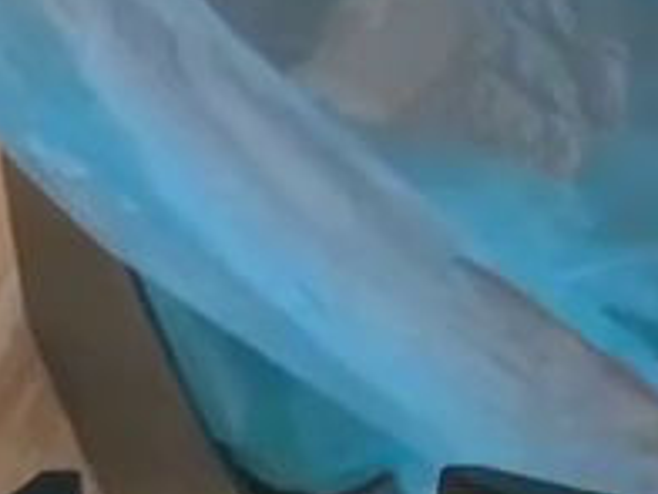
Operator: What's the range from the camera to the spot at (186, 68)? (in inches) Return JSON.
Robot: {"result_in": 8.2}
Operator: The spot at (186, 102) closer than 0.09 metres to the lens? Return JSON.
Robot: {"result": false}
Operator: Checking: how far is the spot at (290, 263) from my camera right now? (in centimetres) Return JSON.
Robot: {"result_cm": 19.1}
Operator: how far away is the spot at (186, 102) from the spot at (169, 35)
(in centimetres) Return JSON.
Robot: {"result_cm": 1.5}
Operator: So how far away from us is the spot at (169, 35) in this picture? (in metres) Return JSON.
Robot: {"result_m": 0.210}
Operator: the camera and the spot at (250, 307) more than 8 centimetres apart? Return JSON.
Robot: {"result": true}
